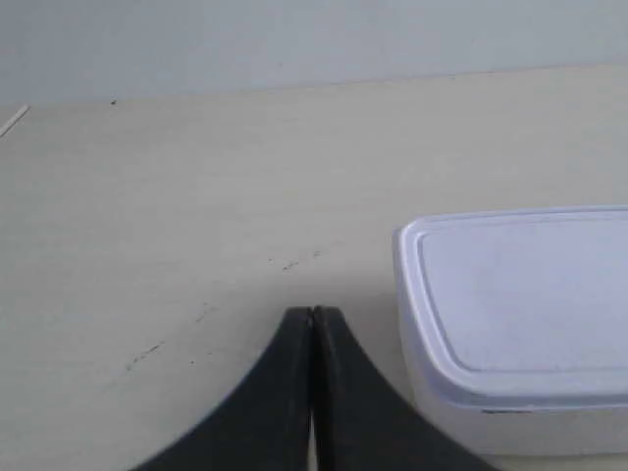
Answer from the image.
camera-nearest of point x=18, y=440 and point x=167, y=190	Point x=18, y=440.
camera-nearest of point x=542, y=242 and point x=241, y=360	Point x=542, y=242.
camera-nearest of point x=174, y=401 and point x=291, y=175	Point x=174, y=401.
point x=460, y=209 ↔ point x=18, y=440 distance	35.5 cm.
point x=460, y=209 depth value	42.0 cm.
